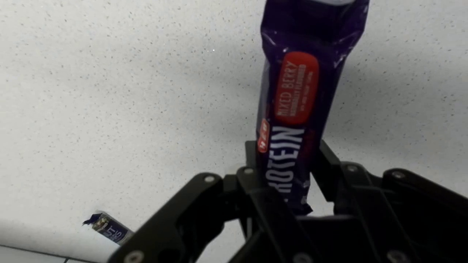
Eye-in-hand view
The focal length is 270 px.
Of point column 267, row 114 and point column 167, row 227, point column 167, row 227 is higher.
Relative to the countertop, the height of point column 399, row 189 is 24.7 cm.
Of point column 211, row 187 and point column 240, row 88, point column 211, row 187 is higher.
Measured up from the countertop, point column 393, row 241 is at 28.6 cm.
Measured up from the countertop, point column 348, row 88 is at 0.0 cm.
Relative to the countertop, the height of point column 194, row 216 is 26.6 cm.
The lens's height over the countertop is 33.7 cm.
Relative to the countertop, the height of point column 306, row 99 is 22.2 cm.
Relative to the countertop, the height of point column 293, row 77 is 22.3 cm.
